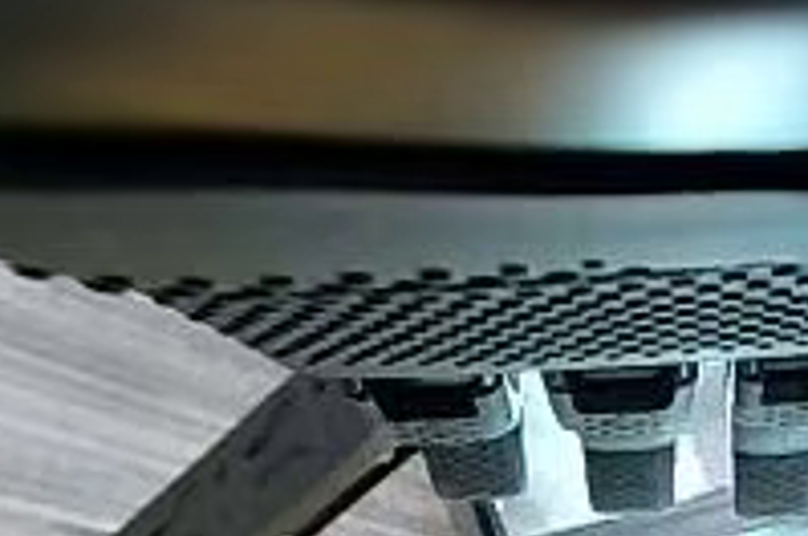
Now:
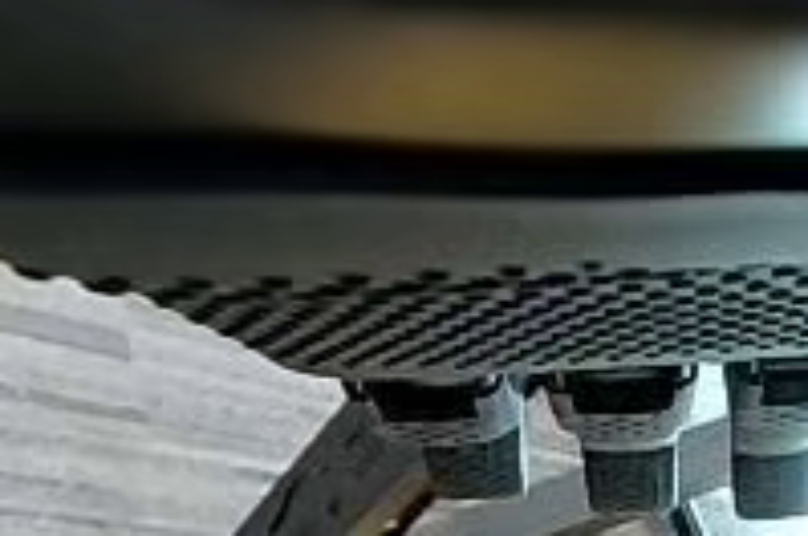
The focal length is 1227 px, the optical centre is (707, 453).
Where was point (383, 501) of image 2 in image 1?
out of view
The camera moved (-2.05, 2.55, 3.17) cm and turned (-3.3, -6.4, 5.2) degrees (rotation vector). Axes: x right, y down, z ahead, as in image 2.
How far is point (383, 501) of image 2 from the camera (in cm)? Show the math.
Match in image 1: out of view, so can't triangulate
Estimated depth ≈ 48.0 cm
